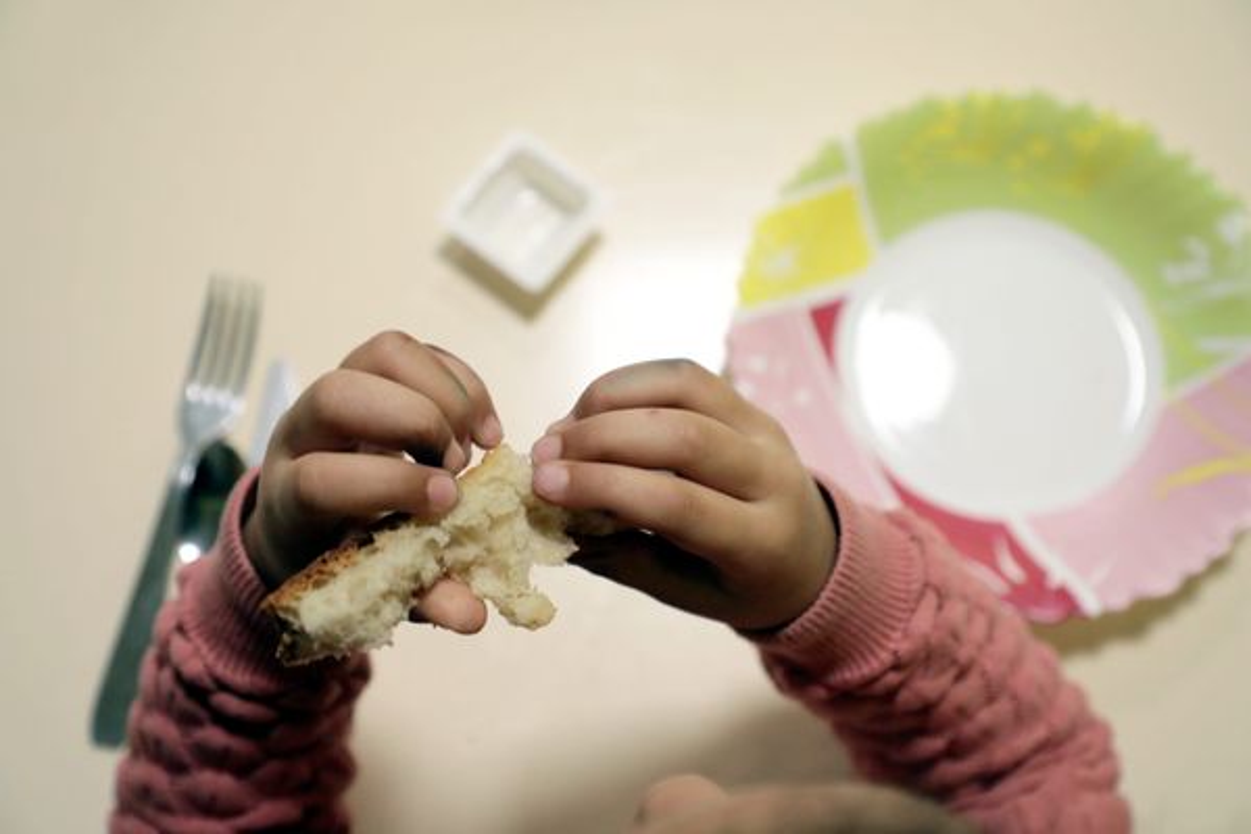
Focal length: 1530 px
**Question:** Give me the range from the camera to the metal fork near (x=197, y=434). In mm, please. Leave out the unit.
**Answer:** 596

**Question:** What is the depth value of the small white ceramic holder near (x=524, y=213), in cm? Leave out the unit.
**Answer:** 64.3

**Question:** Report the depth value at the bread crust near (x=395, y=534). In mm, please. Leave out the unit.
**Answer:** 408

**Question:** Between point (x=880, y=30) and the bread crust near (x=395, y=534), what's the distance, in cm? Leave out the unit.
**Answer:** 38.4

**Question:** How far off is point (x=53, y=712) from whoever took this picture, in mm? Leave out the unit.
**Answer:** 567

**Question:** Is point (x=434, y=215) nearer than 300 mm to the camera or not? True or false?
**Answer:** false

